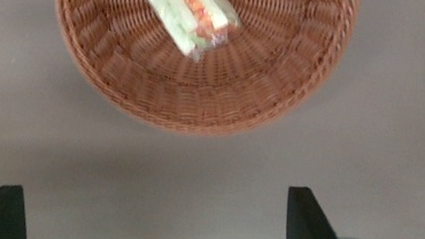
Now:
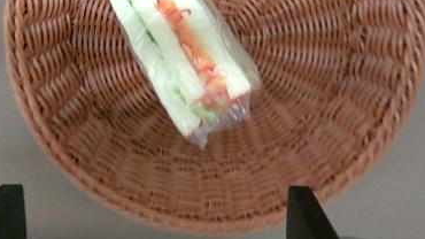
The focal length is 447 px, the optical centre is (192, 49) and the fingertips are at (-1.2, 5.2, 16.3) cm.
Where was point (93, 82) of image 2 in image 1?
[117, 26]
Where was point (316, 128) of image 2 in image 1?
[283, 57]
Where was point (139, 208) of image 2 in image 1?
[153, 117]
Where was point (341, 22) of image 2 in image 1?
out of view
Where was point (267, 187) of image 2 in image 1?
[246, 101]
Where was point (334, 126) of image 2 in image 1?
[296, 55]
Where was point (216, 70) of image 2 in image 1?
[205, 11]
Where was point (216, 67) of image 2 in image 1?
[205, 8]
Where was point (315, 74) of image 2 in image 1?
[281, 17]
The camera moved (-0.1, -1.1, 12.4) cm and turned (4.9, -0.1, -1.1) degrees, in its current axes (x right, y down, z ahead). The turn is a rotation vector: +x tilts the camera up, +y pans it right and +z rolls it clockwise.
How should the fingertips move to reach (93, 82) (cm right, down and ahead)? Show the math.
Same point in image 1: (117, 26)
Lens distortion: small
With the camera's turn undone = (117, 26) rotated by (-4.9, 0.1, 1.1) degrees = (118, 63)
Disparity in x = 118 - 93 = 25 px
Pixels from centre = 118 - 192 = -74 px
Depth = (focal length · move right - pixels from centre · move ahead) / disparity = (447 · (-0.1) - (-74) · 12.4) / 25 = (-44.7 - (-917.6)) / 25 = 872.9 / 25 = 34.9 cm
Right of the camera = (x - centre x) · depth / focal length = (93 - 192) · 34.9 / 447 = -7.7 cm
Down from the camera = (y - centre y) · depth / focal length = (82 - 49) · 34.9 / 447 = 2.6 cm
Offset = (right, down, depth) - fingertips = (-7.7, 2.6, 34.9) - (-1.2, 5.2, 16.3) = (-6.5, -2.6, 18.6) cm
Between the fingers? no
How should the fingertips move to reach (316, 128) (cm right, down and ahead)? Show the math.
Same point in image 1: (283, 57)
Lens distortion: small
With the camera's turn undone = (283, 57) rotated by (-4.9, 0.1, 1.1) degrees = (284, 97)
Disparity in x = 284 - 316 = -32 px
Pixels from centre = 284 - 192 = 92 px
Depth = (focal length · move right - pixels from centre · move ahead) / disparity = (447 · (-0.1) - 92 · 12.4) / (-32) = (-44.7 - 1140.8) / (-32) = -1185.5 / (-32) = 37.0 cm
Right of the camera = (x - centre x) · depth / focal length = (316 - 192) · 37.0 / 447 = 10.3 cm
Down from the camera = (y - centre y) · depth / focal length = (128 - 49) · 37.0 / 447 = 6.5 cm
Offset = (right, down, depth) - fingertips = (10.3, 6.5, 37.0) - (-1.2, 5.2, 16.3) = (11.5, 1.3, 20.7) cm
Between the fingers? no
